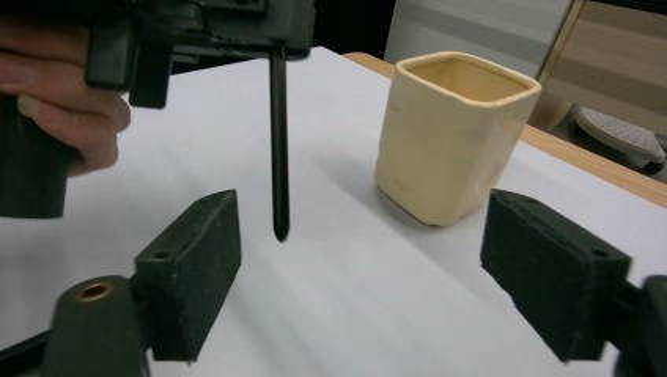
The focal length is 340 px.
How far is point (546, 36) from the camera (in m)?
1.199
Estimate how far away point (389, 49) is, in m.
1.703
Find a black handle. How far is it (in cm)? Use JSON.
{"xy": [35, 157], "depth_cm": 14.8}
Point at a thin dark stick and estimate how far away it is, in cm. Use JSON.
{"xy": [279, 69], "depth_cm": 14.9}
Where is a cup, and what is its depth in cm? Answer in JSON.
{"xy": [461, 99], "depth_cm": 20.4}
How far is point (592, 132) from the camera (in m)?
1.586
